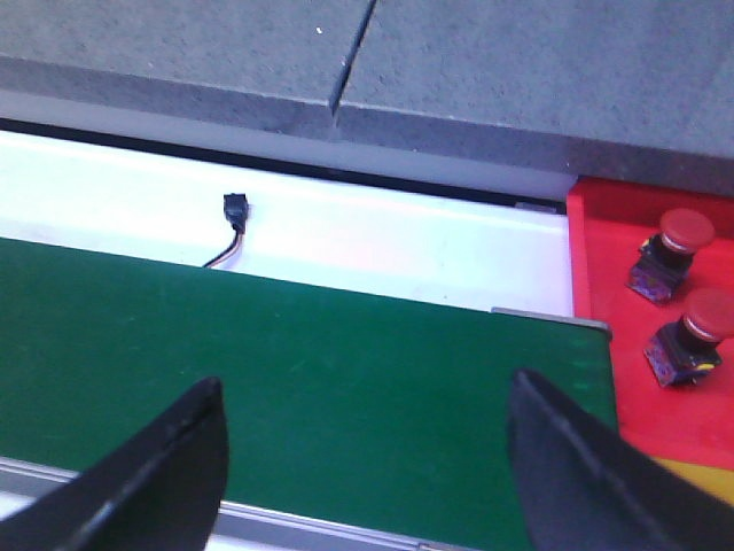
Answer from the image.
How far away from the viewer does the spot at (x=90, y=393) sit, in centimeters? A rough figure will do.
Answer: Its depth is about 34 centimeters.
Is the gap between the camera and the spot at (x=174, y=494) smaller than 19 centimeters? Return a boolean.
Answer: True
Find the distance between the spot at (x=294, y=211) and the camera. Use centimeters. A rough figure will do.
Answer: The depth is 53 centimeters.
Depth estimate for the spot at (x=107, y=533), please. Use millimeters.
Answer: The depth is 64 millimeters.
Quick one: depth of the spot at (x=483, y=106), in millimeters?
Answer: I'd say 477 millimeters.
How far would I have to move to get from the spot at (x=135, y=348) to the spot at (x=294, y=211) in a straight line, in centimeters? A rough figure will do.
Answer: About 21 centimeters apart.
